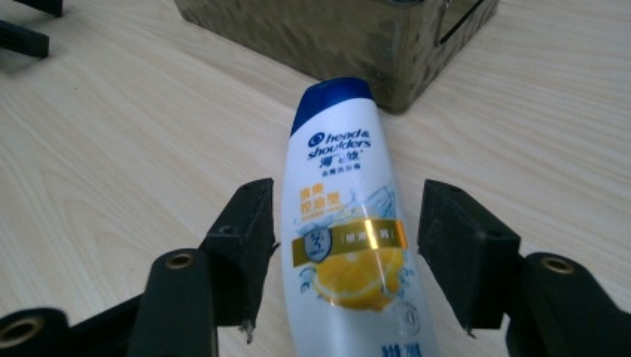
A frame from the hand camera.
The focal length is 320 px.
In this picture, how far from the camera is point <240, 338>?
Answer:
Roughly 6.1in from the viewpoint.
In this picture, how far from the camera is point <402, 142>?
Answer:
Roughly 8.1in from the viewpoint.
In this picture, how far from the camera is the shampoo bottle located at <347, 229>?
Answer:
Roughly 5.5in from the viewpoint.
In this picture, how far from the camera is point <183, 268>?
Answer:
Roughly 2.5in from the viewpoint.
In this picture, how far from the camera is point <128, 149>?
Answer:
Roughly 9.2in from the viewpoint.
In this picture, how far from the camera is point <627, 231>?
Answer:
Roughly 6.2in from the viewpoint.
Please determine how far apart the shampoo bottle located at <347, 229> and point <183, 268> are.
Answer:
Close to 3.4in.
What distance separates point <537, 115> from the camera?
Answer:
It's about 8.0in away.
